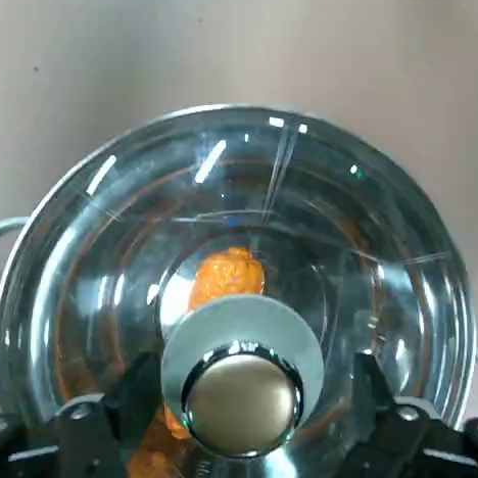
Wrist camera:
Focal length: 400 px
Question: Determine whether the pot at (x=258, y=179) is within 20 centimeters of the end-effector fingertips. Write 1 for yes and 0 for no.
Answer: 1

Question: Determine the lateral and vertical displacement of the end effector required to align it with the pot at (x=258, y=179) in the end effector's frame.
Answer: 0.4 centimeters to the left, 7.5 centimeters up

